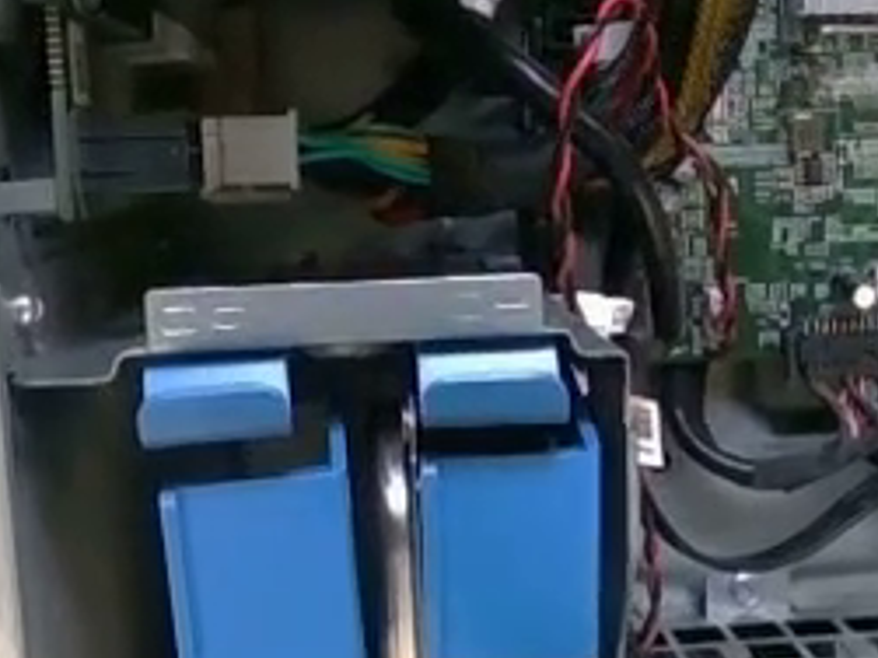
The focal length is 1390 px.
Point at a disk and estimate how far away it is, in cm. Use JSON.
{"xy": [515, 544], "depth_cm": 16.2}
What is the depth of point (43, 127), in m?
0.17
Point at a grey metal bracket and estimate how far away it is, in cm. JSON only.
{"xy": [351, 316], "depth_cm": 15.6}
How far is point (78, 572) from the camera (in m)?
0.17
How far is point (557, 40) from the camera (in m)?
0.28
